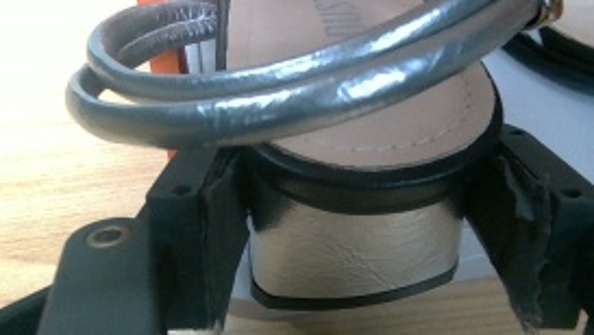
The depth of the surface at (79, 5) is 206mm.
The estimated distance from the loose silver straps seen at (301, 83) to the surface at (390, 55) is 16mm.
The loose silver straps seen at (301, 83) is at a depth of 75mm.
